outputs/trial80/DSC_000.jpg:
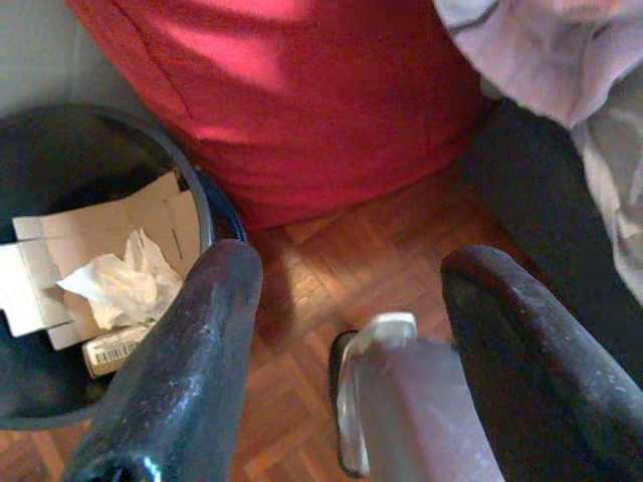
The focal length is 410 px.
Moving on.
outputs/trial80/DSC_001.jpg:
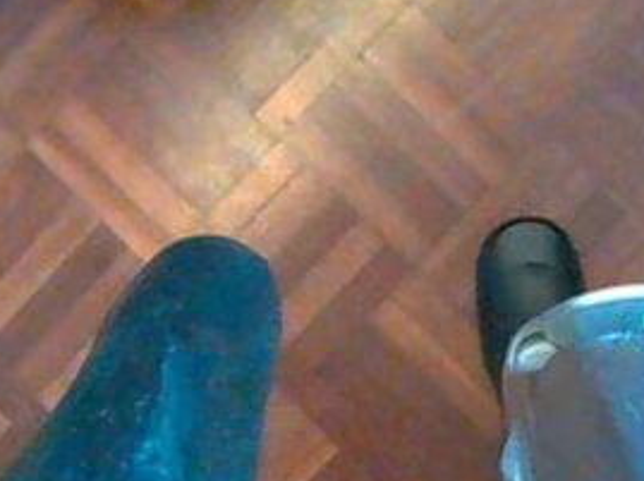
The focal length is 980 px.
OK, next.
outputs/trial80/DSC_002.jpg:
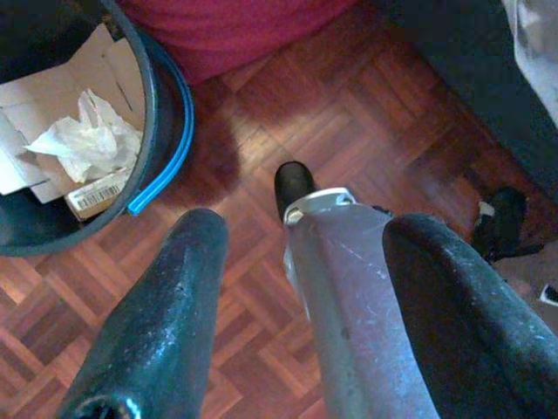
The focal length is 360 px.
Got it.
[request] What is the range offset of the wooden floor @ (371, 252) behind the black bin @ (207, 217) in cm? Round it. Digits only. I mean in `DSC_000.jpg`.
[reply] 26
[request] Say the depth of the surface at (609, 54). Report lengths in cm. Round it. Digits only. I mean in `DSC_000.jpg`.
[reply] 26
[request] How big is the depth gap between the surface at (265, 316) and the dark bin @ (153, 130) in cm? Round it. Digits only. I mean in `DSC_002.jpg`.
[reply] 30
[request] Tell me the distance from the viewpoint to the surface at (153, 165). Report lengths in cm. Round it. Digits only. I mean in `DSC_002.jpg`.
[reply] 36
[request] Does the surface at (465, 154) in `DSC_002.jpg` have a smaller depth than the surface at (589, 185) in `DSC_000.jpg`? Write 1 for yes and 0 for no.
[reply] 0
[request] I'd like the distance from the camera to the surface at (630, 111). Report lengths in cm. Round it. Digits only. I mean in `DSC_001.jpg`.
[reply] 61
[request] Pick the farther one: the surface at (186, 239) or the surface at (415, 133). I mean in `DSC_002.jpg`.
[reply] surface at (415, 133)
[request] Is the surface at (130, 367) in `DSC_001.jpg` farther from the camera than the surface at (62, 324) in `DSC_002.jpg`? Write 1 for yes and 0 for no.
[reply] 0
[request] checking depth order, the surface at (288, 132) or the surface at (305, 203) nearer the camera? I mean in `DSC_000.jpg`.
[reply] surface at (288, 132)
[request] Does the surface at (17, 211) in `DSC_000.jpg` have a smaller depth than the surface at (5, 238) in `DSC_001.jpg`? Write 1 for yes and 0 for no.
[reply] 1
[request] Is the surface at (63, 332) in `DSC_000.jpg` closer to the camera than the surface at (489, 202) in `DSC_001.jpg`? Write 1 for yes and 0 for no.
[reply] 1
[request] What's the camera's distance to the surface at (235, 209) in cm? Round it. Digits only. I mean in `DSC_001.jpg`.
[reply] 65
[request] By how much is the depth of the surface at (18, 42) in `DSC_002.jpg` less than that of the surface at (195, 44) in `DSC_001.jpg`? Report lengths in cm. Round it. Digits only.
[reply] 21
